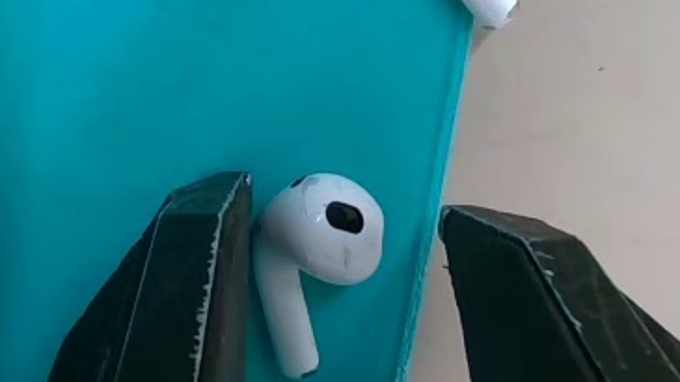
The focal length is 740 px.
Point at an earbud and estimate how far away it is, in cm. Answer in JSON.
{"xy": [317, 254], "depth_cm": 9.6}
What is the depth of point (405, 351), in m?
0.116
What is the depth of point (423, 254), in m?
0.108
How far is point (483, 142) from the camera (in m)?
0.111
